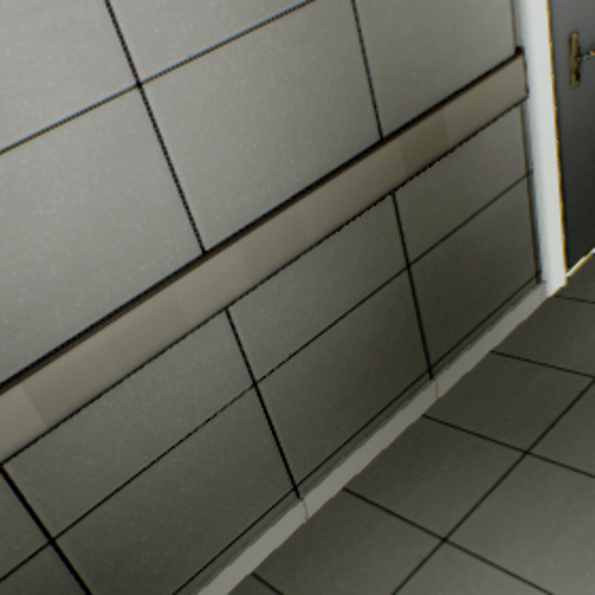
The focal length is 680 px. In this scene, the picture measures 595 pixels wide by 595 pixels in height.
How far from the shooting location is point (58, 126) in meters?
1.69

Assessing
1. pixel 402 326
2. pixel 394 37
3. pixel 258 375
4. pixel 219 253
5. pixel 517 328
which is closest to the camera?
pixel 219 253

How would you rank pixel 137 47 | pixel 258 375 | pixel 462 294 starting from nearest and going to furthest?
pixel 137 47, pixel 258 375, pixel 462 294

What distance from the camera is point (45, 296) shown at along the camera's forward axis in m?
1.72

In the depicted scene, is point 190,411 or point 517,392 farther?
point 517,392

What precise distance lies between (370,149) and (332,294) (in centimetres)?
49

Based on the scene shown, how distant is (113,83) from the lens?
1.78 meters

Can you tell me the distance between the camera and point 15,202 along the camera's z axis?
1.64 metres

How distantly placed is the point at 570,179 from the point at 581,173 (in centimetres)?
9

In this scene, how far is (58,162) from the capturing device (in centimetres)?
170

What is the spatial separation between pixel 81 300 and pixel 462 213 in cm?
166

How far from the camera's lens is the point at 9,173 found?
1626 millimetres

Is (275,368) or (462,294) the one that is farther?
(462,294)

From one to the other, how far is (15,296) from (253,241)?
728 millimetres

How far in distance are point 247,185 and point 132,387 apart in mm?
697

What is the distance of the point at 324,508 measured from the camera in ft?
8.36

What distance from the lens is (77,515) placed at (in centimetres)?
187

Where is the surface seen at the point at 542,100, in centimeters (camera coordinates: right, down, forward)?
(99, -78, 305)

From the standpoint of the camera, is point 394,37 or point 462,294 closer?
point 394,37

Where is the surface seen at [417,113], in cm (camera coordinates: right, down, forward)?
(41, -63, 258)

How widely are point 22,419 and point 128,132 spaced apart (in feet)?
2.60

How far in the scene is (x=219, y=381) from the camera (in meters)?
2.15

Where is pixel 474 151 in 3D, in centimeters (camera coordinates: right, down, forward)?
(68, -54, 285)
